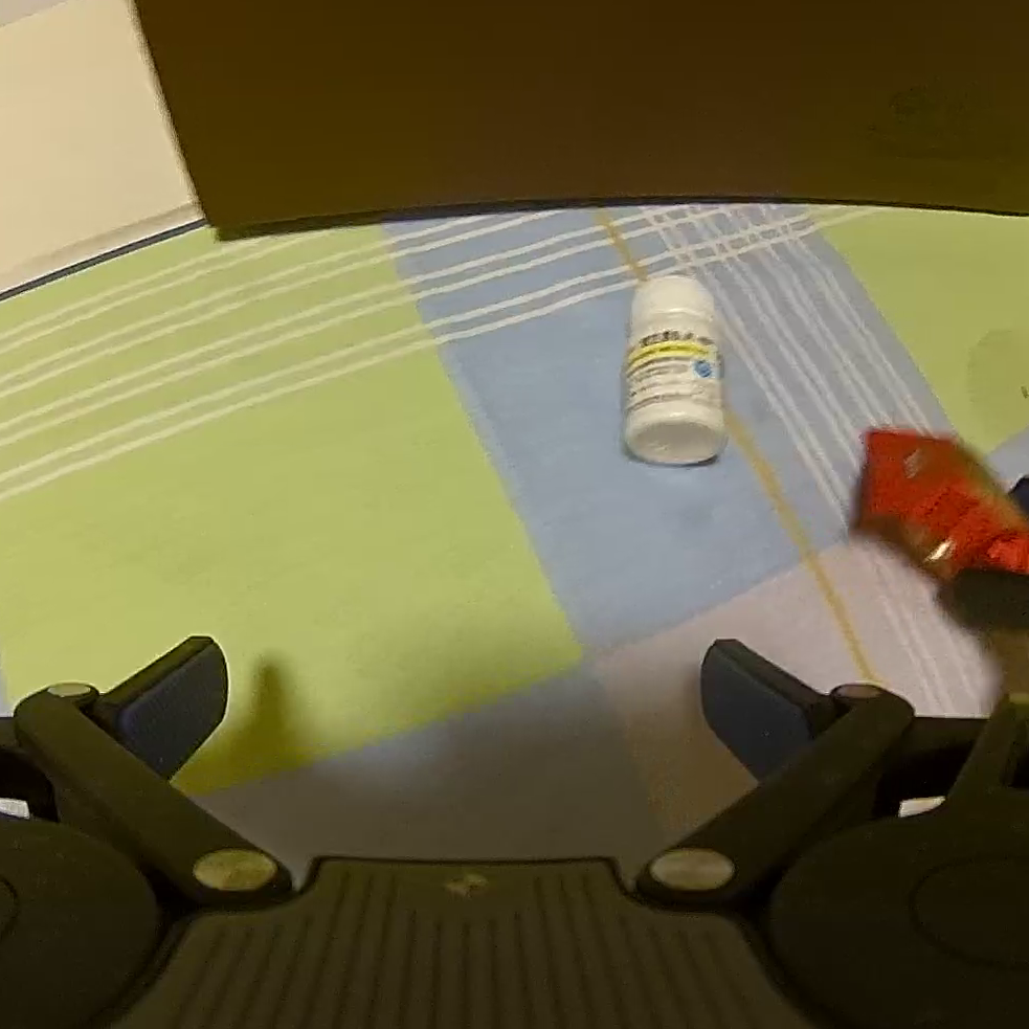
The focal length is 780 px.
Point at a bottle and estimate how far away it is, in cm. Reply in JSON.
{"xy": [674, 372], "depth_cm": 19.5}
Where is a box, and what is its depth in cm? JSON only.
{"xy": [628, 53], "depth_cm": 18.7}
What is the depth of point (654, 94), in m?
0.203
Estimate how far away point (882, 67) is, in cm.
19.1
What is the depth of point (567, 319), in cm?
23.2
